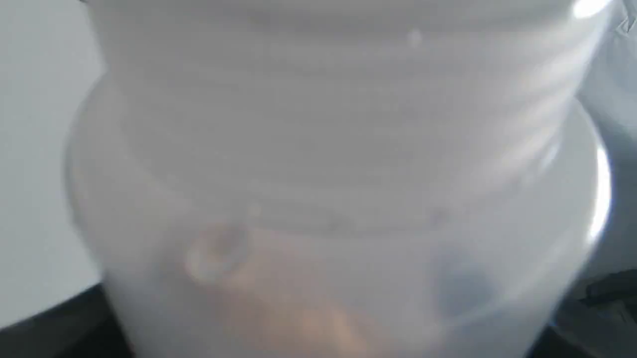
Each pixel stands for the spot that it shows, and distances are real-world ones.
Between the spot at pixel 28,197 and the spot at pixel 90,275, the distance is six centimetres.
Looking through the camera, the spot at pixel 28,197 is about twenty-eight centimetres away.
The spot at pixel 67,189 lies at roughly thirty centimetres from the camera.
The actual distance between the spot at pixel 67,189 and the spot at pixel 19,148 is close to four centimetres.
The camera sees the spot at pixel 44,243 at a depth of twenty-eight centimetres.
